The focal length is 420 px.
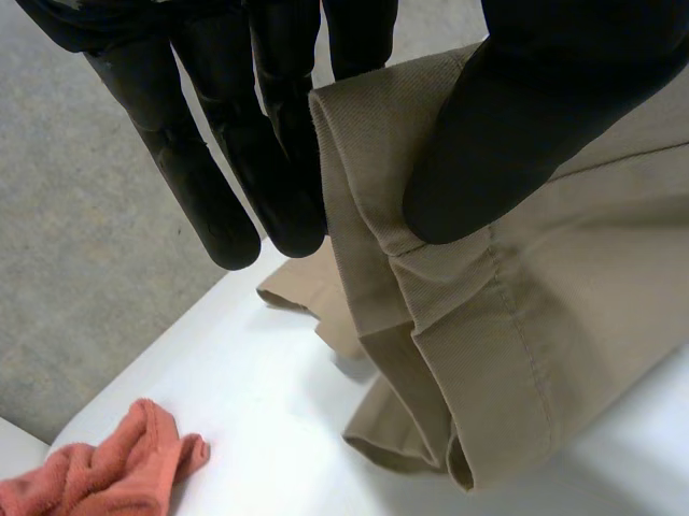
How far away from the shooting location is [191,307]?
0.68 m

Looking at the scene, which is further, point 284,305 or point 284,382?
point 284,305

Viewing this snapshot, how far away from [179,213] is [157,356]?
21.5 centimetres

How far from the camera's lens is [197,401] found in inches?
15.62

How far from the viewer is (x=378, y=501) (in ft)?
0.67

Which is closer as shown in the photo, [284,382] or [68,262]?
[284,382]

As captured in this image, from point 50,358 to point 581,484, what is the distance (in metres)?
0.70

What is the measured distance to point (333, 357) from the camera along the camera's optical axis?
1.024ft

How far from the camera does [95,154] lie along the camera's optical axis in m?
0.59

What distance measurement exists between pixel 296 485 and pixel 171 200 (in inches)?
20.18

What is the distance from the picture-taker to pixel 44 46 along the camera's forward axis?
0.55m

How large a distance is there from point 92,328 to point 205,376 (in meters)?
0.31

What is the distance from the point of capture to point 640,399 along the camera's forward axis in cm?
16.8

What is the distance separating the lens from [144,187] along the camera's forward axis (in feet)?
2.04

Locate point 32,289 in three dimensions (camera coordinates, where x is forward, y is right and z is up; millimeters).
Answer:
(590, -441, -40)

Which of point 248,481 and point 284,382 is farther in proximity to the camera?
point 284,382

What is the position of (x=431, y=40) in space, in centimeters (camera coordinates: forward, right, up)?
(76.1, 15.5, 40.2)
